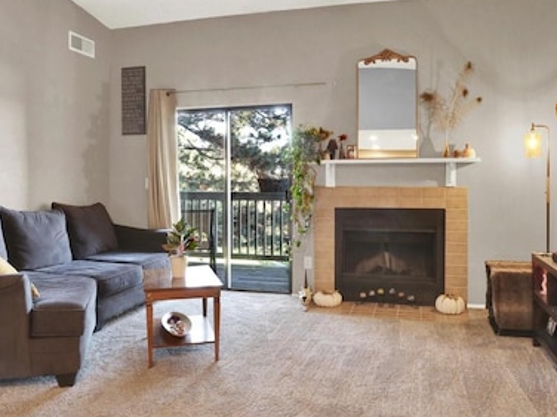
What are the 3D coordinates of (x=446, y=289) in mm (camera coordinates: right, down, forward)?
(1583, 747, 4210)

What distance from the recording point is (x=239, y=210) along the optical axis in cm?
500

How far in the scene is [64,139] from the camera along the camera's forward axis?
471cm

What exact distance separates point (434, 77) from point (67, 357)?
3.78 m

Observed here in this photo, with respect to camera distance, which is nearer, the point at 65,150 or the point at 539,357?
the point at 539,357

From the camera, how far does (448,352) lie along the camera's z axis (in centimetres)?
314

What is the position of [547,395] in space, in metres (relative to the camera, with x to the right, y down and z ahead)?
(1.49, 1.03, 2.50)

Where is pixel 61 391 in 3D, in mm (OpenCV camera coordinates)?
(-1224, 1028, 2674)

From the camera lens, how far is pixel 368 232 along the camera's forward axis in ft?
14.5

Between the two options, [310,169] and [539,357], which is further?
[310,169]

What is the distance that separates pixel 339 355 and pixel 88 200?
3344 mm

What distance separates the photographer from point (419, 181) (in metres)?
4.32

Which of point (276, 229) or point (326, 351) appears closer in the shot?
point (326, 351)

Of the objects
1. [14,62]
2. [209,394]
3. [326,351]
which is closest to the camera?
[209,394]

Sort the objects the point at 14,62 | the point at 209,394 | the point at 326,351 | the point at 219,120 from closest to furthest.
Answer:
the point at 209,394
the point at 326,351
the point at 14,62
the point at 219,120

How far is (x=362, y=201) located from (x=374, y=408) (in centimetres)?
230

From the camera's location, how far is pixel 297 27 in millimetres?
4548

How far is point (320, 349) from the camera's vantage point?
3248 millimetres

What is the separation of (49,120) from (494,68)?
436 cm

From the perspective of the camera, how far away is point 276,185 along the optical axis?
4787 mm

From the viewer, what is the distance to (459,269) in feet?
13.7

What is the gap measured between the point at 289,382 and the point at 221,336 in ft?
3.08

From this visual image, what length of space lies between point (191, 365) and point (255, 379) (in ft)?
1.53
